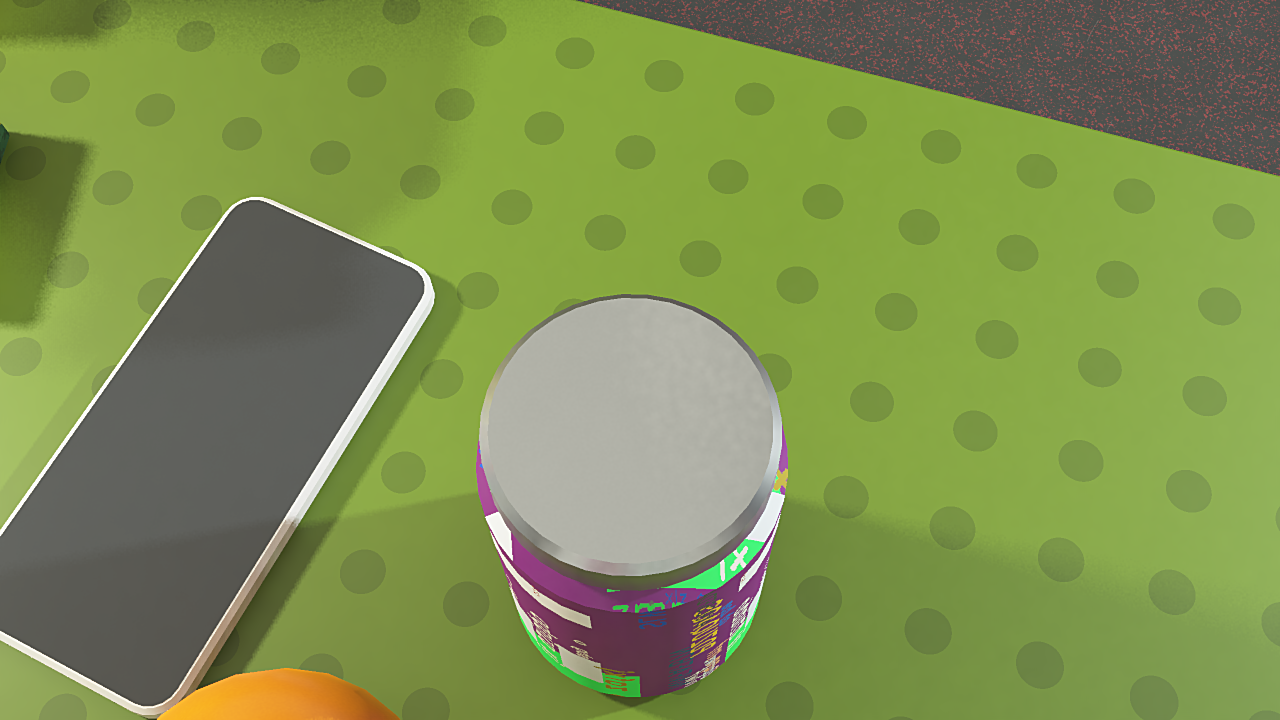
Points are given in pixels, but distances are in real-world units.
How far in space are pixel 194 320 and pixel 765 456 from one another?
211 mm

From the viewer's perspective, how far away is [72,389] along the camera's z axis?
42.6cm

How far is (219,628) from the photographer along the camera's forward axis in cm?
38.7

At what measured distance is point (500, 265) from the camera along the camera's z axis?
0.442 metres

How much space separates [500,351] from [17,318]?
14.9cm

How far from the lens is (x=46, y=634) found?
386 mm

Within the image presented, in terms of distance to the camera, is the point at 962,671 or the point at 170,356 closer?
the point at 962,671

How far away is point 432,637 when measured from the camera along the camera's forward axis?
0.393 meters

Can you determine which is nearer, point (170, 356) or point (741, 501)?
point (741, 501)

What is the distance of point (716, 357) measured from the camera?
0.301 m

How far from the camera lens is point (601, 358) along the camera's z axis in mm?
301

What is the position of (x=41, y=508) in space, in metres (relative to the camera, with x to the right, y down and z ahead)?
(-0.169, 0.042, 0.401)

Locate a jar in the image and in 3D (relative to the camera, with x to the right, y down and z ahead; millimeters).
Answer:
(633, 489), at (-1, 26, 289)

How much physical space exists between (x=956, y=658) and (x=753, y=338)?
0.363 feet

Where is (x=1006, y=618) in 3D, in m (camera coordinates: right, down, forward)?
(0.102, 0.072, 0.394)

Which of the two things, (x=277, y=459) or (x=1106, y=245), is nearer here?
(x=277, y=459)

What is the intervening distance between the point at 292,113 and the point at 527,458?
22.1 centimetres

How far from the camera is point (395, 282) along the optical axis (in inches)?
16.93
